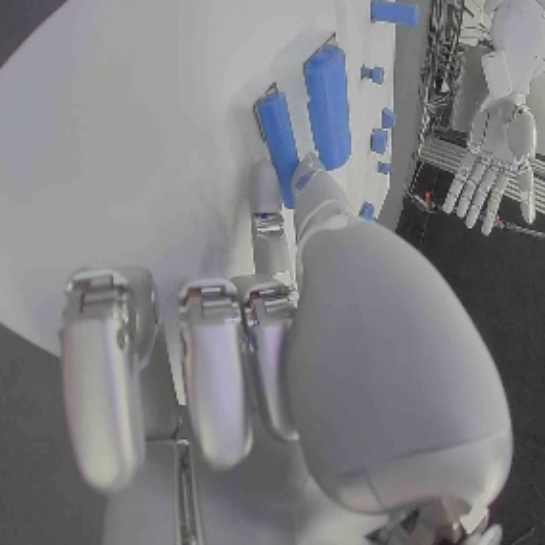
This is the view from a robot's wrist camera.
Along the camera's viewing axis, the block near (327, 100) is 13 cm out.
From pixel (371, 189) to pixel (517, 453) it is 114 cm.
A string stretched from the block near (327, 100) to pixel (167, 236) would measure 10 cm.
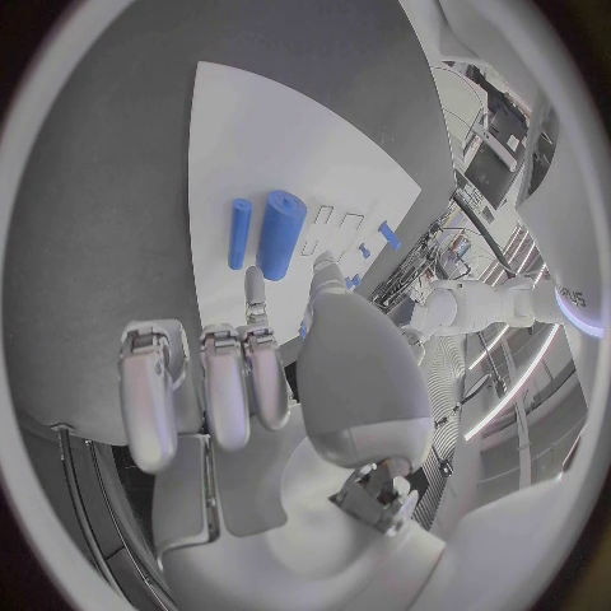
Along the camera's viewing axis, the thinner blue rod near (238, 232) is 12 cm out.
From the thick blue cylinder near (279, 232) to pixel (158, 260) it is 10 cm.
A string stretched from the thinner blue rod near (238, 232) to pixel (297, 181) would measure 6 cm.
